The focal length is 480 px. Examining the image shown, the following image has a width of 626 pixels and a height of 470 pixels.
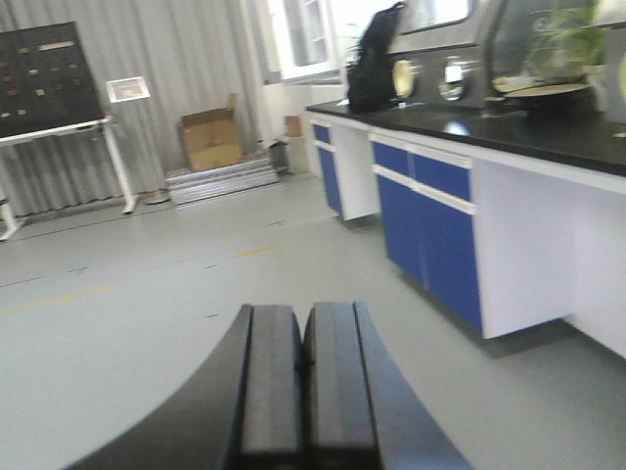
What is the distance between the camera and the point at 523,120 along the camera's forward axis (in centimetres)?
133.2

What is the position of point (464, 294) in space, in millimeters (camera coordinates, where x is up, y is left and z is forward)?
(-271, -539, 1620)

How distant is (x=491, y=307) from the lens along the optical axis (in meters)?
1.505

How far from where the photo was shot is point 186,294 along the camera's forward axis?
8.088 ft

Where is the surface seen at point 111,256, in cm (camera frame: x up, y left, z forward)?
(-28.5, 127.0, 323.2)

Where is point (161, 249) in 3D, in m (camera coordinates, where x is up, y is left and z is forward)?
(-0.238, 0.932, 3.203)

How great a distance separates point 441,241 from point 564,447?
701 millimetres

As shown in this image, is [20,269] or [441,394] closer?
[441,394]

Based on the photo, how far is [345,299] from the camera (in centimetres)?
211.9

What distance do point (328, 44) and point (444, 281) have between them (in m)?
1.878

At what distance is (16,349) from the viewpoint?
7.237ft

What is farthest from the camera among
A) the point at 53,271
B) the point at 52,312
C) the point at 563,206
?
the point at 53,271

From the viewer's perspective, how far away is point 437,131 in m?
1.462

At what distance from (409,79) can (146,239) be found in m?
2.299

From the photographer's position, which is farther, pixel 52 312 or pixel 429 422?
pixel 52 312

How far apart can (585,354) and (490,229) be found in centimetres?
53.2

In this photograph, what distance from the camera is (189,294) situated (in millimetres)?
2458

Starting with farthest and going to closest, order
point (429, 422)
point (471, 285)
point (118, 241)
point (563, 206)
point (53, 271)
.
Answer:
point (118, 241) > point (53, 271) > point (471, 285) > point (563, 206) > point (429, 422)

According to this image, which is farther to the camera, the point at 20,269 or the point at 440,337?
the point at 20,269

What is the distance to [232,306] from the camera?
2247mm

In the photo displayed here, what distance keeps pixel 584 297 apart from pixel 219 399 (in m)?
1.710

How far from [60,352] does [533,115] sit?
2.053m

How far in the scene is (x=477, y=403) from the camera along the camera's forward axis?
1412 millimetres
